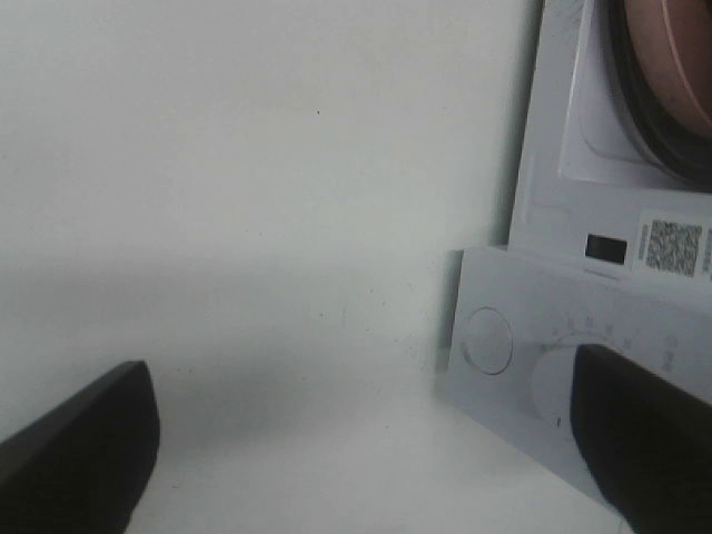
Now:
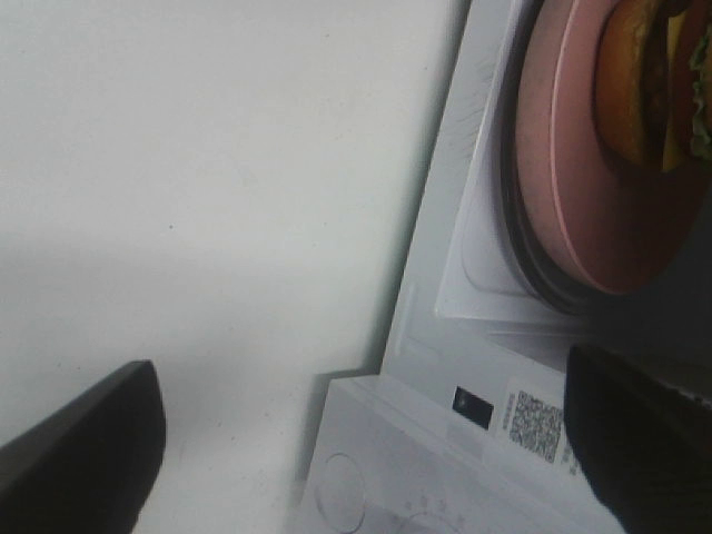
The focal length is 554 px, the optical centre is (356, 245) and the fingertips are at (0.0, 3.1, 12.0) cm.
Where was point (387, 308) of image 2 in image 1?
[508, 189]
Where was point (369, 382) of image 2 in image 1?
[500, 248]
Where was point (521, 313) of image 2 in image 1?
[643, 175]
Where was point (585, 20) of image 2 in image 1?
out of view
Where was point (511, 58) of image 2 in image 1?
out of view
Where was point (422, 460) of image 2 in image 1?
[564, 289]
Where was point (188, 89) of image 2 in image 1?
out of view
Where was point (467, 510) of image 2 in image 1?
[615, 319]
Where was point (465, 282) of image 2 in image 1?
[585, 147]
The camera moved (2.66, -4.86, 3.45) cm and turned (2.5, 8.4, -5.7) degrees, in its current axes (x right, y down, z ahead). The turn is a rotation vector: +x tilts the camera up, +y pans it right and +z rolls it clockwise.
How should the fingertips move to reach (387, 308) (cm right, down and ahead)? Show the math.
In image 1: (508, 189)
Lens distortion: small
With the camera's turn undone = (508, 189) rotated by (-2.5, -8.4, 5.7) degrees = (427, 226)
Parallax in y = 226 - 308 = -82 px
Pixels from centre = 226 - 245 = -19 px
Depth = (focal length * move down - pixels from centre * move ahead) / parallax = (554 * (-4.86) - (-19) * 3.45) / (-82) = (-2692.44 - (-65.55)) / (-82) = -2626.89 / (-82) = 32.0 cm
Right of the camera = (x - centre x) * depth / focal length = (387 - 356) * 32.0 / 554 = 1.8 cm
Down from the camera = (y - centre y) * depth / focal length = (308 - 245) * 32.0 / 554 = 3.6 cm
From the fingertips = (right, down, depth) - fingertips = (1.8, 3.6, 32.0) - (0.0, 3.1, 12.0) = (1.8, 0.5, 20.0) cm
Is that point where the fingertips would close? no
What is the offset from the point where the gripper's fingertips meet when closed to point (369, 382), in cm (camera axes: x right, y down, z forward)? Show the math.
In image 1: (500, 248)
Lens distortion: small
With the camera's turn undone = (500, 248) rotated by (-2.5, -8.4, 5.7) degrees = (414, 282)
Parallax in y = 282 - 382 = -100 px
Pixels from centre = 282 - 245 = 37 px
Depth = (focal length * move down - pixels from centre * move ahead) / parallax = (554 * (-4.86) - 37 * 3.45) / (-100) = (-2692.44 - 127.65) / (-100) = -2820.09 / (-100) = 28.2 cm
Right of the camera = (x - centre x) * depth / focal length = (369 - 356) * 28.2 / 554 = 0.7 cm
Down from the camera = (y - centre y) * depth / focal length = (382 - 245) * 28.2 / 554 = 7.0 cm
From the fingertips = (right, down, depth) - fingertips = (0.7, 7.0, 28.2) - (0.0, 3.1, 12.0) = (0.7, 3.9, 16.2) cm
Is that point where the fingertips would close? no
